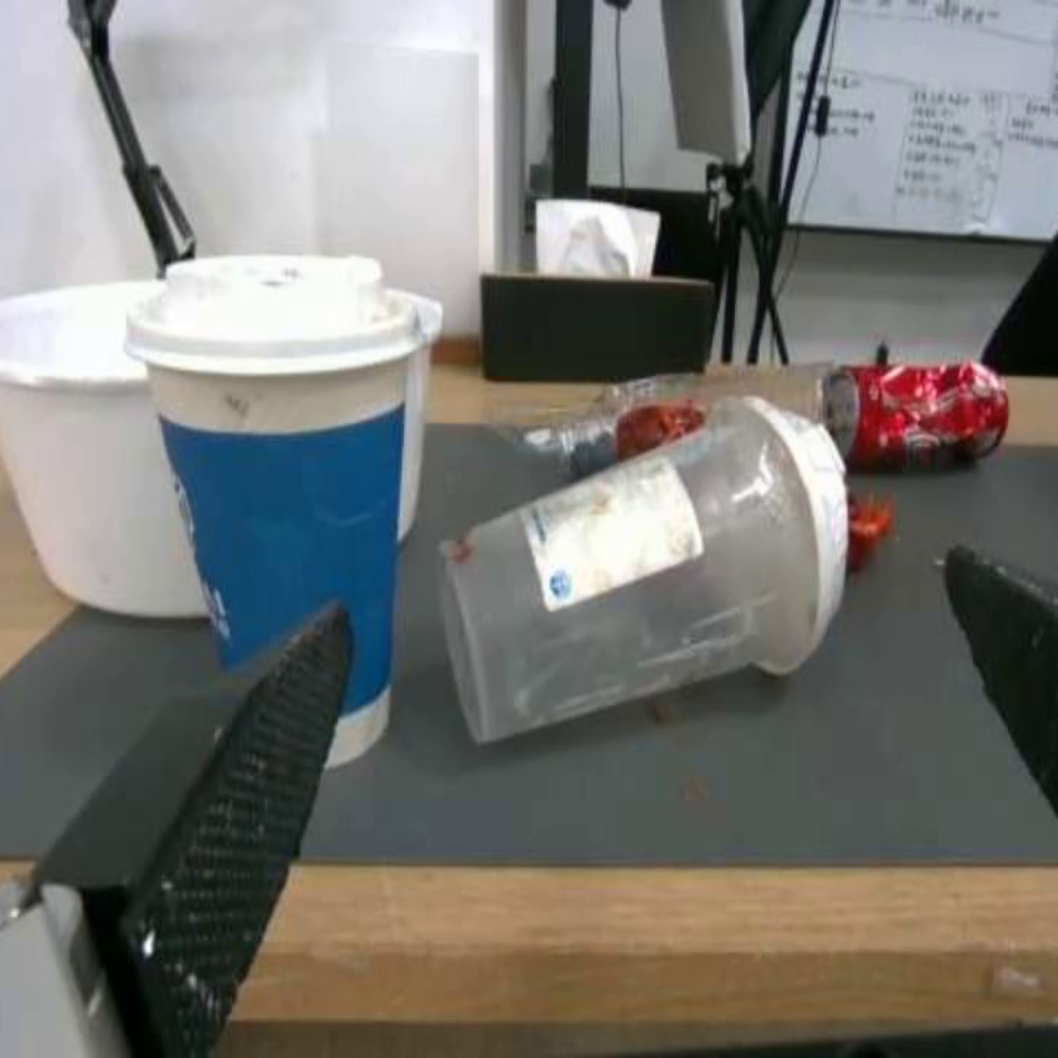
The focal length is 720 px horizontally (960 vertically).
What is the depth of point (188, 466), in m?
0.212
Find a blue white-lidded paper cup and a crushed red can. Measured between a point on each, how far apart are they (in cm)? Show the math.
Blue white-lidded paper cup: pixel (278, 357), depth ≈ 19.3 cm
Crushed red can: pixel (901, 416), depth ≈ 51.0 cm
Difference in the image plane ≈ 31.3 cm
Depth difference = 51.0 − 19.3 = 31.7 cm
Distance = √(difference in the image plane² + depth difference²) = √(31.3² + 31.7²) = 44.5 cm
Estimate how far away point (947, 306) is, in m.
2.690
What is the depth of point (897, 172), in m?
2.400
